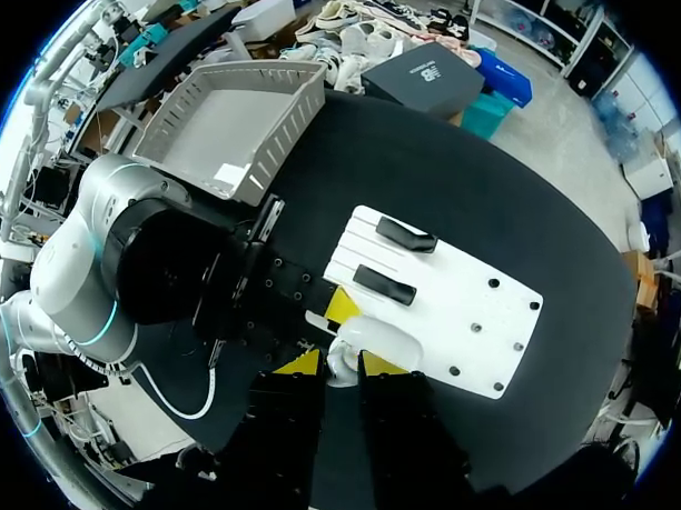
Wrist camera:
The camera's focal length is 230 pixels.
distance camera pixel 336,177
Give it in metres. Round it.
Looks like 0.31 metres.

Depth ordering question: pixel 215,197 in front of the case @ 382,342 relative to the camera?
Nope.

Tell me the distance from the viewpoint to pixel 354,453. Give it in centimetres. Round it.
Around 25 centimetres.

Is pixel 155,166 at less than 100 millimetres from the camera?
Nope.

